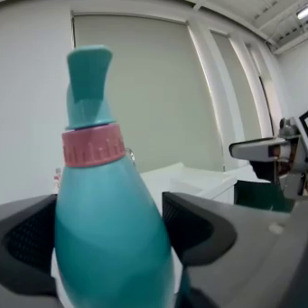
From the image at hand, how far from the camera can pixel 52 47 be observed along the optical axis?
650mm

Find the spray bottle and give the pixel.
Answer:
[110, 256]

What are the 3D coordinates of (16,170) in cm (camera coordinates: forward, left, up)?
(61.8, 88.9, -16.4)

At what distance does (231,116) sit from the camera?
4.842ft

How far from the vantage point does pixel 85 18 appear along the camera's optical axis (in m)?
0.867

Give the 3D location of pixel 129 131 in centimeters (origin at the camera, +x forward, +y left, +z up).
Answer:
(112.8, 19.9, 18.8)

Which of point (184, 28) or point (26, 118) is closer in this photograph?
point (26, 118)

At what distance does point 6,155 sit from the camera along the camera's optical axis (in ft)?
1.891

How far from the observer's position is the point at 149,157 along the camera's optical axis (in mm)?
1218

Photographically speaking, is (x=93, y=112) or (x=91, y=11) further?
(x=91, y=11)

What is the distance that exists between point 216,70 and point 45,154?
1.888 m

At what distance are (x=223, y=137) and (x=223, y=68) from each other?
798 mm

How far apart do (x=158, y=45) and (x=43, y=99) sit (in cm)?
131.2

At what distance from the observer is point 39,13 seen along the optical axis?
1.741 ft

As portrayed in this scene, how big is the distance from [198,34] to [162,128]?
1.353 meters

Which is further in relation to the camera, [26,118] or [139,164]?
[139,164]

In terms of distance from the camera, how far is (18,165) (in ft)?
2.042

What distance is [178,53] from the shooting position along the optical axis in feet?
4.457
